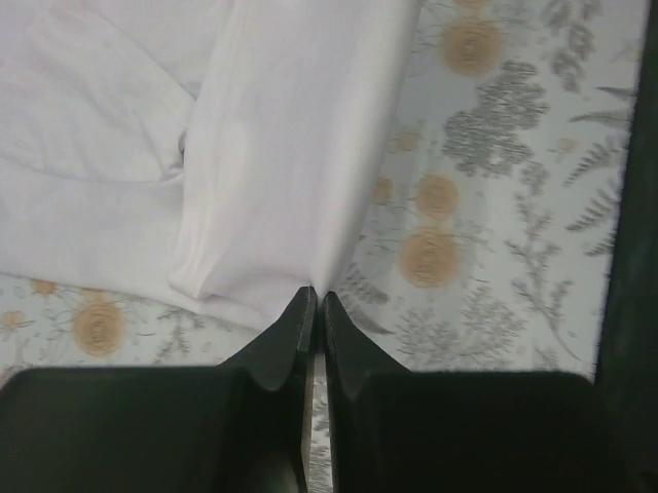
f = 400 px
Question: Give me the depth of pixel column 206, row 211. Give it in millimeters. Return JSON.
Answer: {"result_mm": 237}

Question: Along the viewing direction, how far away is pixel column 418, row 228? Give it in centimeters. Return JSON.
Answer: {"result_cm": 26.9}

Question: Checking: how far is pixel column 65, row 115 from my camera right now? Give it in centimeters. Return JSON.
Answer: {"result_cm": 28.1}

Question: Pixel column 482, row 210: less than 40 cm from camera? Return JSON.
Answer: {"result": true}

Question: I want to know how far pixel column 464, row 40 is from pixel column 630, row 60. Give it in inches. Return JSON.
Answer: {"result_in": 4.2}

